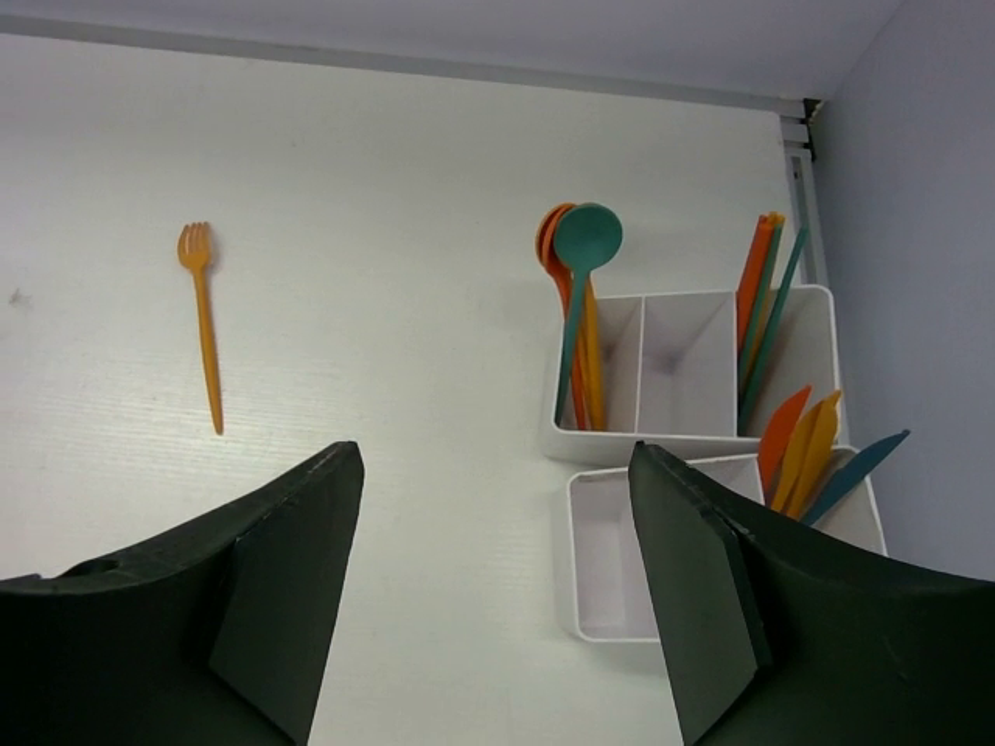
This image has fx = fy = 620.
To be in line with the white organizer at <669, 345>, the fingertips should slide 12.7 centimeters right.
The remaining forward travel before the fingers are even with the teal spoon at <588, 229> is 22.0 centimeters.
With respect to the gripper tips, the lateral displacement of the teal spoon at <588, 229> is 5.5 centimeters right.
The approach depth from the fingertips to the white organizer at <669, 345> is about 22.4 centimeters.
